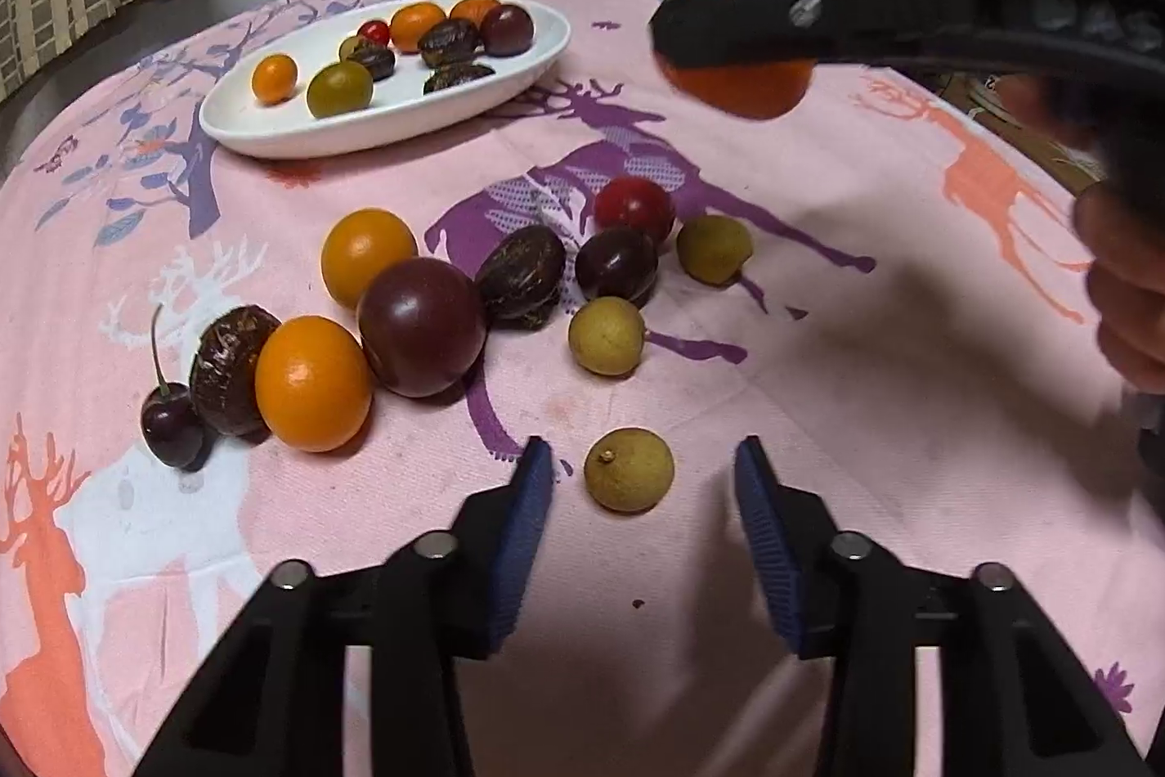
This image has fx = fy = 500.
Question: Need to know the nearer one: the dark purple round fruit seen at (422, 325) or the red cherry tomato.
Answer: dark purple round fruit

Question: Need to know the nearer one: the pink deer-print tablecloth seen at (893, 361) or the wrinkled dark brown fruit seen at (230, 370).
Answer: wrinkled dark brown fruit

Question: So how far away from us is the small yellow-green round fruit seen at (629, 470) in this picture in centimetres? Just the number.
Answer: 12.1

Question: Using depth, how far is the red cherry tomato seen at (635, 207) from the dark purple round fruit seen at (422, 325) in centimetres? Just the number.
Answer: 9.2

Question: Quick one: is the small yellow-green round fruit seen at (629, 470) under 1 centimeter wide? Reply YES or NO.
Answer: NO

Question: Distance from the small yellow-green round fruit seen at (629, 470) to the glossy orange fruit seen at (312, 382) in centimetres? Just the number.
Answer: 8.7

Question: I'd like to know the distance between the wrinkled dark brown fruit seen at (230, 370) and the pink deer-print tablecloth. I need it in centimetres. Just the number.
Answer: 22.5

